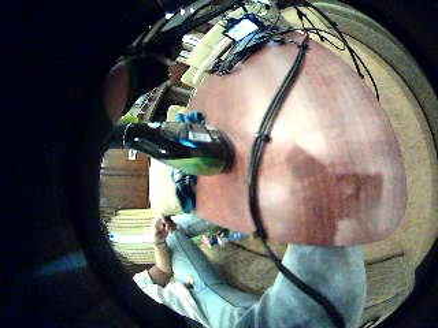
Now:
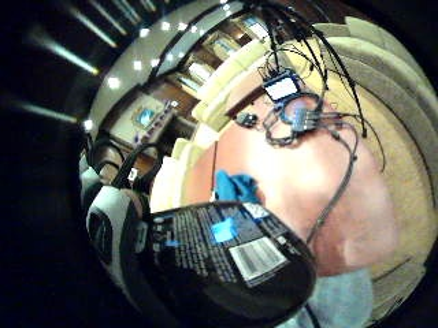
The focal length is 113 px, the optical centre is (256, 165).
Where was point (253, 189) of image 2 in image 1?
[202, 120]
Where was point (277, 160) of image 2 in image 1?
[223, 87]
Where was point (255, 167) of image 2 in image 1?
[208, 100]
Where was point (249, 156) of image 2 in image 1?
[207, 93]
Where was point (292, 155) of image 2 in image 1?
[235, 76]
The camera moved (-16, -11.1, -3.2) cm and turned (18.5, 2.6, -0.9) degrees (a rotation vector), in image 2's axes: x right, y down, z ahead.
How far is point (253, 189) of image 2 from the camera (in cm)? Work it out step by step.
Same point in image 1: (202, 120)
Lens distortion: too large to triangulate
Estimated depth ≈ 33.5 cm
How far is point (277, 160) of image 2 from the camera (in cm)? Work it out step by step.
Same point in image 1: (223, 87)
Lens distortion: too large to triangulate
Estimated depth ≈ 32.8 cm
